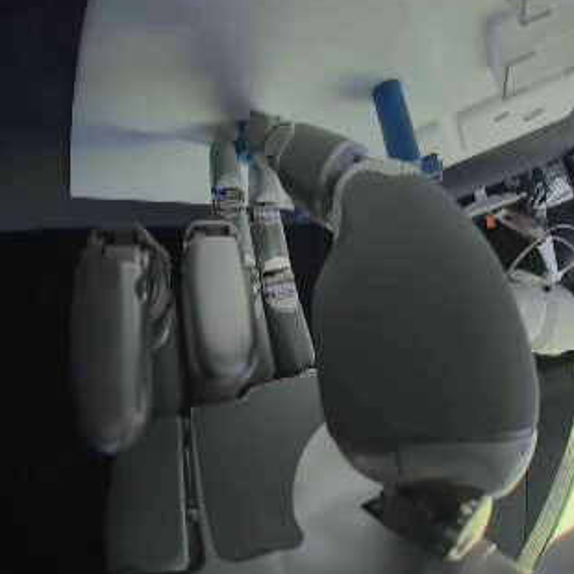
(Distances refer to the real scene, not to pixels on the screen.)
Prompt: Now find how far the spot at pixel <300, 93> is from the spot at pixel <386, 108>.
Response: Around 4.5 centimeters

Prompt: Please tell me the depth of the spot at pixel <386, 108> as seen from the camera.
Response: Around 9.8 centimeters

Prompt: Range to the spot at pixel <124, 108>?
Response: Around 8.8 centimeters

